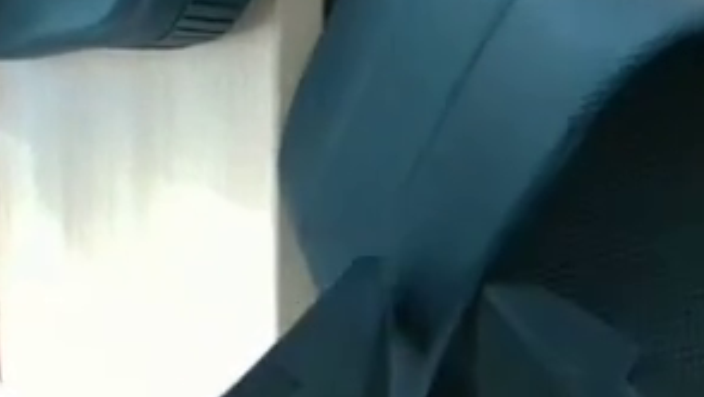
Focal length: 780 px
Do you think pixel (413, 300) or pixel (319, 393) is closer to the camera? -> pixel (319, 393)
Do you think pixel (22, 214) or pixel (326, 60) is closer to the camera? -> pixel (326, 60)
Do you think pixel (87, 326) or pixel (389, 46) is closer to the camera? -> pixel (389, 46)
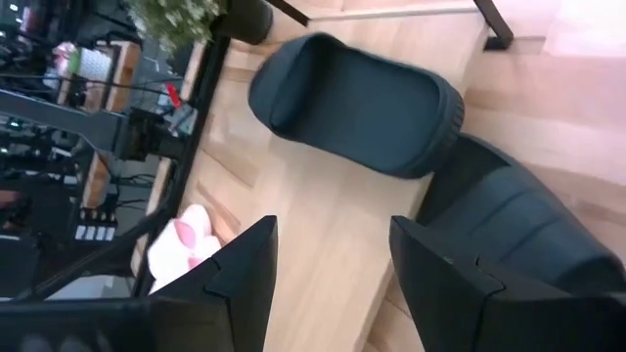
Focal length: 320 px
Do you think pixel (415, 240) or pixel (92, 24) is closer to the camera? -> pixel (415, 240)
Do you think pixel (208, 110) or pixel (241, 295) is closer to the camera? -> pixel (241, 295)
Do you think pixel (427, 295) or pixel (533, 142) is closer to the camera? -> pixel (427, 295)
